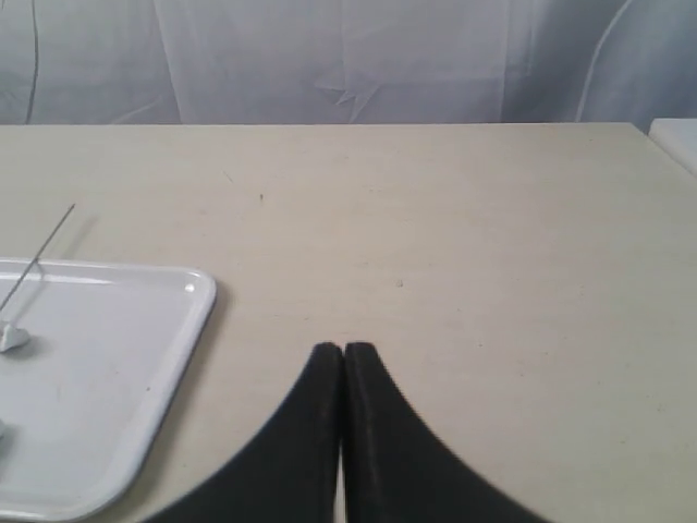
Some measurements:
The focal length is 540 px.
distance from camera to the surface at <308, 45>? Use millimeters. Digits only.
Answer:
731
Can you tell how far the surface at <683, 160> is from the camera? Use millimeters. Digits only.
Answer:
594
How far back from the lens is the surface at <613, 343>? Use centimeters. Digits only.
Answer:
36.1
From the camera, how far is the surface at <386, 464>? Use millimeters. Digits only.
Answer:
72
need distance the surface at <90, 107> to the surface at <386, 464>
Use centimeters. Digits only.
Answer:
85.7
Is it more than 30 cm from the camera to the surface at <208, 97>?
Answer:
Yes.
